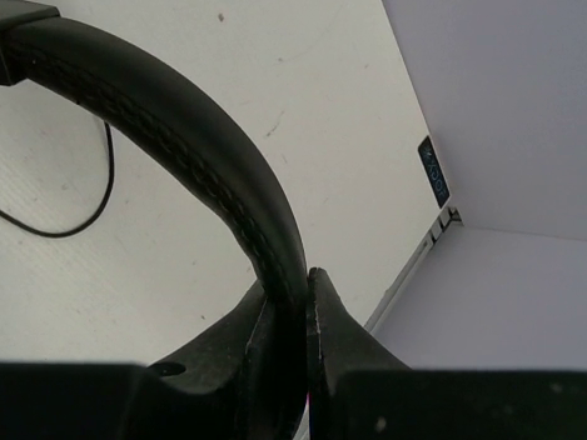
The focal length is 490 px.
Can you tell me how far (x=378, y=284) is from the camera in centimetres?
62.4

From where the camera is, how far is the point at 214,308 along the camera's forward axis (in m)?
0.46

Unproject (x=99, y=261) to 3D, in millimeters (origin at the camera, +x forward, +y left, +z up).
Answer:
(384, 149, -32)

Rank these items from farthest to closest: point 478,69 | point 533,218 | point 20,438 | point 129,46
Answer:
point 533,218, point 478,69, point 129,46, point 20,438

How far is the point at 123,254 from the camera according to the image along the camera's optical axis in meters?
0.40

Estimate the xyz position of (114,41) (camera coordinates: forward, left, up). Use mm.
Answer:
(97, 35, 35)

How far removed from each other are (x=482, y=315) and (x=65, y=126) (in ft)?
1.72

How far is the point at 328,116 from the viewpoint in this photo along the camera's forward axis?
534mm

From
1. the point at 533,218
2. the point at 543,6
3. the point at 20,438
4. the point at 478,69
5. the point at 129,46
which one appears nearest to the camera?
the point at 20,438

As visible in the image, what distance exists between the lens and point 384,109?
59.7 cm

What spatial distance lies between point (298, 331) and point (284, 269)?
1.8 centimetres

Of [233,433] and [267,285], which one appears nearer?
[233,433]

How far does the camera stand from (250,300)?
121 mm

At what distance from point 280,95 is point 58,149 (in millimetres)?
216

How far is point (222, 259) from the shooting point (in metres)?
0.46

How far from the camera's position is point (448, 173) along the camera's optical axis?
70.5 centimetres

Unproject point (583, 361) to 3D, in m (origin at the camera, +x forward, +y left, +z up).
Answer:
(0.520, -0.320, -0.157)

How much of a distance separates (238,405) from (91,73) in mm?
63

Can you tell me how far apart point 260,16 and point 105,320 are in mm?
303

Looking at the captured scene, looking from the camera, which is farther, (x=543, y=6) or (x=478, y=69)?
(x=478, y=69)

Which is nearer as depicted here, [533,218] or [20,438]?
[20,438]

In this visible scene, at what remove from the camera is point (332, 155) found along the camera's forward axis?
0.54 meters
